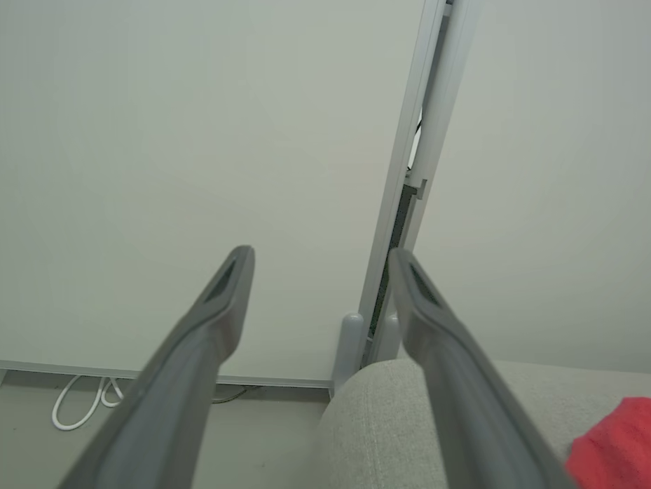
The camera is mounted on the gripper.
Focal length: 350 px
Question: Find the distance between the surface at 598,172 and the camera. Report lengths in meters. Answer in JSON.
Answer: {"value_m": 0.56}

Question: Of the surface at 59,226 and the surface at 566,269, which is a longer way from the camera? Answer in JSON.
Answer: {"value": "surface at 566,269"}

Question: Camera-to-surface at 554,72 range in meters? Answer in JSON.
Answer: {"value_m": 0.49}

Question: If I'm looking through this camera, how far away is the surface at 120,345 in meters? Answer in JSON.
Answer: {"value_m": 0.60}

